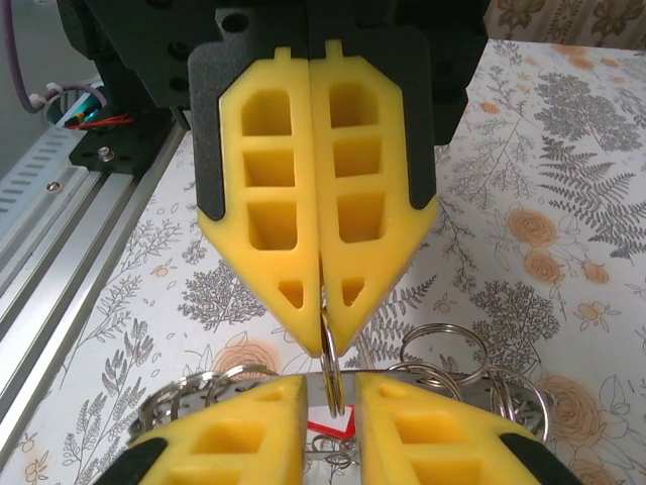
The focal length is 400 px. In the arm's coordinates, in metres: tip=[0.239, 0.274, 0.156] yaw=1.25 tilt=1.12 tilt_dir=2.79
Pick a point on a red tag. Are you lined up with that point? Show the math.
Red tag: at (317, 423)
Where the gripper would land, going straight down: (330, 392)
Error right in the image: about 0.003 m
Error up in the image: about 0.030 m, ignoring height (the point only appears below the landing spot because of the viewpoint)
Image right, in the arm's axes = (cos(yaw), sin(yaw)) = (cos(1.25), sin(1.25)) = (0.315, 0.949)
Image up, in the arm's axes = (-sin(yaw), cos(yaw)) = (-0.949, 0.315)
Move = error right * image right + error up * image up = 0.003 * (0.315, 0.949) + 0.030 * (-0.949, 0.315) = (-0.028, 0.012) m
Target = tip + move = (0.239, 0.274) + (-0.028, 0.012) = (0.211, 0.286) m
Distance to move = sqrt((-0.028)^2 + 0.012^2) = 0.030 m
Lined up (within 0.02 m)? 0.030 >= 0.02, so no
